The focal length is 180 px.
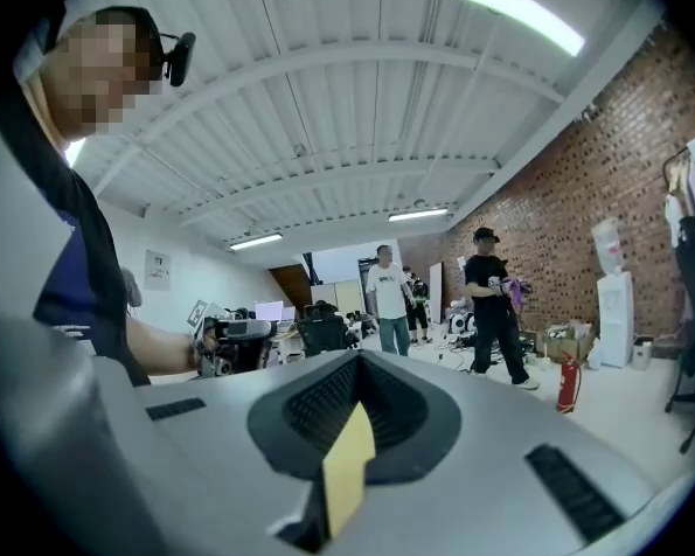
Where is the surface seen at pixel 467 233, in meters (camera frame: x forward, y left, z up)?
(3.293, -2.620, 0.968)

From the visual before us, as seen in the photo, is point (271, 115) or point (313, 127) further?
point (313, 127)

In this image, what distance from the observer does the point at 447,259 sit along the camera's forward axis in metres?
4.399

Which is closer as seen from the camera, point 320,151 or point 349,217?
point 320,151

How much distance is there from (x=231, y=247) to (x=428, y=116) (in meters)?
3.943

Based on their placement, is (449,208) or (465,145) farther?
(449,208)

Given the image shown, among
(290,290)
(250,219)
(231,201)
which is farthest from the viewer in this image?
(290,290)

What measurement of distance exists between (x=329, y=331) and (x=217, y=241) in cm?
374.5

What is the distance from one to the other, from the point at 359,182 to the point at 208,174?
218.7cm

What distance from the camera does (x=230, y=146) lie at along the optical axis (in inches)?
58.48

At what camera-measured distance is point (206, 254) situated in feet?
10.711

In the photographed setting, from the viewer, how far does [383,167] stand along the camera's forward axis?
2136 mm

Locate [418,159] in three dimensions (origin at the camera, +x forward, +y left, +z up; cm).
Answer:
(209.6, -100.2, 169.4)

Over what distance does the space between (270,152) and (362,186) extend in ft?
5.017

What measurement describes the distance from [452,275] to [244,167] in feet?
16.316

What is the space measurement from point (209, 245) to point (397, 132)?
4.196 metres

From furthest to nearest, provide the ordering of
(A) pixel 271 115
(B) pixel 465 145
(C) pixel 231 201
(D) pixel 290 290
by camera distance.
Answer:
(D) pixel 290 290
(C) pixel 231 201
(B) pixel 465 145
(A) pixel 271 115

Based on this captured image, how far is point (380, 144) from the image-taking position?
5.946 feet

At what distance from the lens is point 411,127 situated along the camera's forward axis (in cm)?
154.9

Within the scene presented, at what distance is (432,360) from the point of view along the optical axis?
241.8 cm

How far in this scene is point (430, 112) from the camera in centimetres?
132.0

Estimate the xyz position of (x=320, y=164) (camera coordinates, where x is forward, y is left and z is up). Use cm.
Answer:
(206.8, 37.3, 149.7)

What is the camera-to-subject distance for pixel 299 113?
1293mm
